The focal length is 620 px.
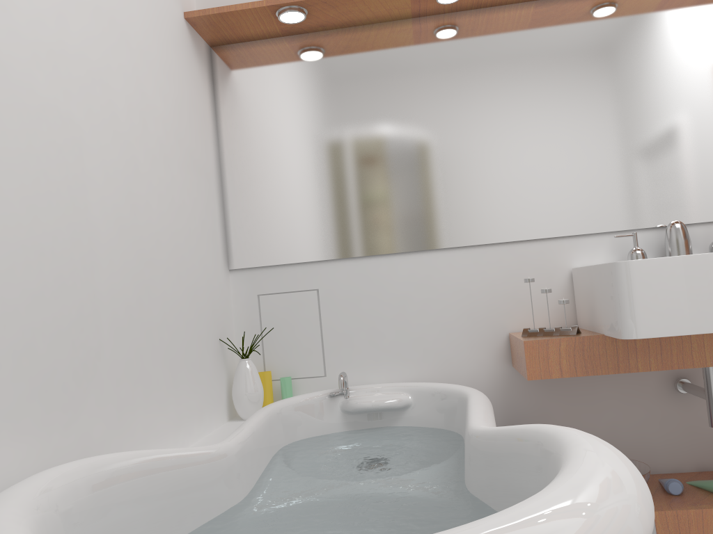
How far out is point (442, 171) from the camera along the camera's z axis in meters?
2.31

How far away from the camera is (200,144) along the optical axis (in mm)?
2211

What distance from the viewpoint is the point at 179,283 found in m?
1.91

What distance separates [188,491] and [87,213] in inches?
26.3

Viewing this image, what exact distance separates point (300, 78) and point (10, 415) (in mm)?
1676

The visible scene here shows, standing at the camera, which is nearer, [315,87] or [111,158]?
[111,158]

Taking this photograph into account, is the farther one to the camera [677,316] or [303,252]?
[303,252]

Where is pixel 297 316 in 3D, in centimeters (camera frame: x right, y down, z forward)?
(-23, 19, 236)

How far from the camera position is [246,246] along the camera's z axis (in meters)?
2.39

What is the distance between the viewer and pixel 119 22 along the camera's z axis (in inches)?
66.0

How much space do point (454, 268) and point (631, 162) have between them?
0.74 metres

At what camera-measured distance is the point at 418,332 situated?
7.57 ft

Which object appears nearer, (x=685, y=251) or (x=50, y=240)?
(x=50, y=240)

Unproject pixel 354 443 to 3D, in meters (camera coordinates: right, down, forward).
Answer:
(-0.01, 0.56, 1.94)

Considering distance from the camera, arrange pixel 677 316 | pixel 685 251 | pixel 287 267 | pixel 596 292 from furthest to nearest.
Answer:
pixel 287 267, pixel 685 251, pixel 596 292, pixel 677 316

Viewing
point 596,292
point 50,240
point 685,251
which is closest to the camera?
point 50,240

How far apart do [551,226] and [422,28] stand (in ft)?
2.92

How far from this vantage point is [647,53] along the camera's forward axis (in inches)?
88.1

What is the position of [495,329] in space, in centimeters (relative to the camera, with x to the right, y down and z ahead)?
(51, 23, 228)

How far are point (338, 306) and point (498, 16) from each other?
4.08 feet

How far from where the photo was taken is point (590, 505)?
2.20ft

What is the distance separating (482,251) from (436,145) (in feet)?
1.42

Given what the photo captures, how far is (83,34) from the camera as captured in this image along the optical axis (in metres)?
1.48
